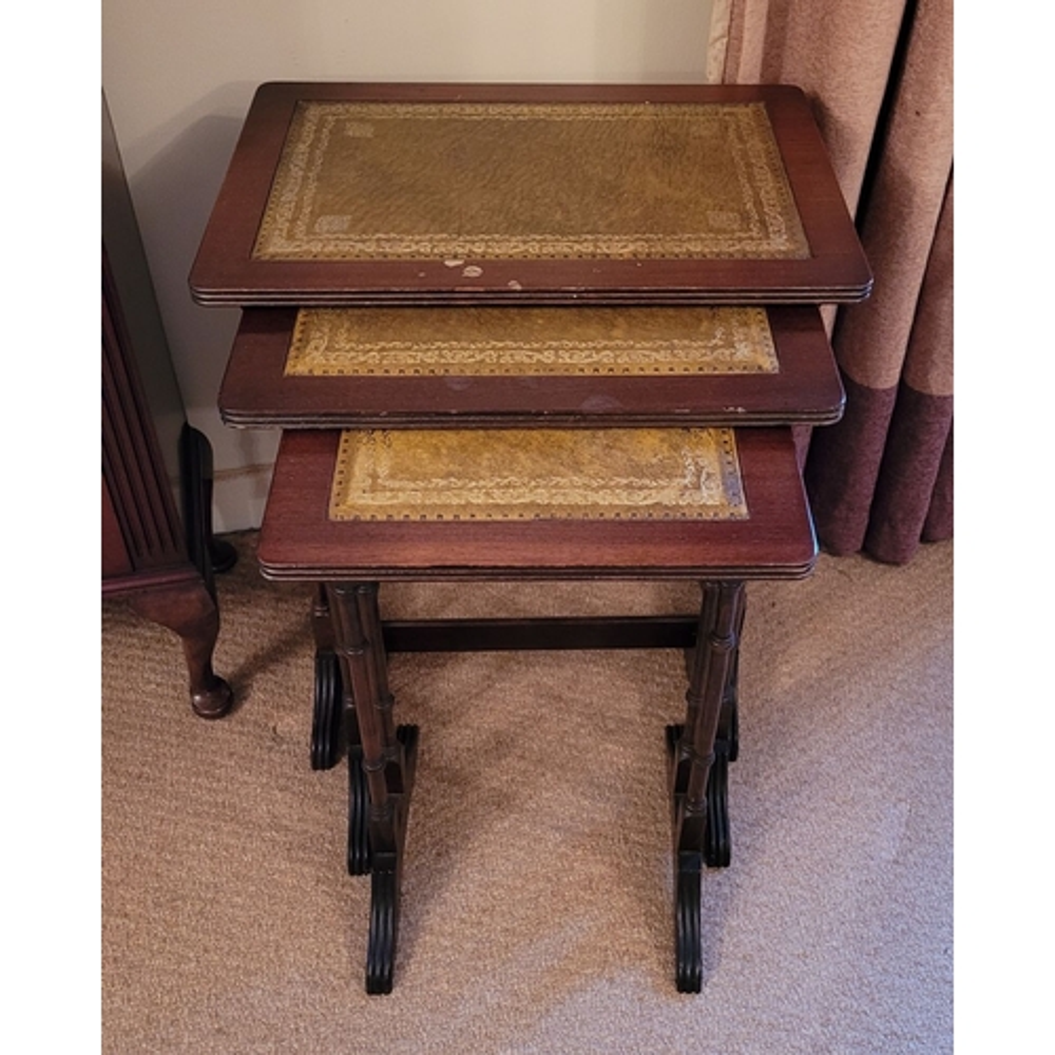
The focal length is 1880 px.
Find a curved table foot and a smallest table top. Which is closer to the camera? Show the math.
Curved table foot: pixel (389, 883), depth ~ 170.8 cm
Smallest table top: pixel (536, 505), depth ~ 138.8 cm
Comparison: 138.8 < 170.8
Answer: smallest table top
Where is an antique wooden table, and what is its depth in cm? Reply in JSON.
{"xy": [526, 389], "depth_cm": 142.8}
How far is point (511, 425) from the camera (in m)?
1.427
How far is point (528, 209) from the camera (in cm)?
154.8
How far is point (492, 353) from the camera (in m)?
1.460
